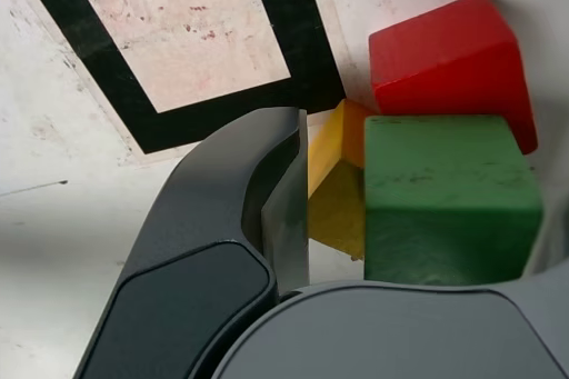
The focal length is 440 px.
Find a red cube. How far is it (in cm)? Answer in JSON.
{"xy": [451, 60], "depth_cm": 12.4}
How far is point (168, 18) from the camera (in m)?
0.16
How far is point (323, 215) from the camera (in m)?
0.16
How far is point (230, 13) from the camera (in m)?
0.16
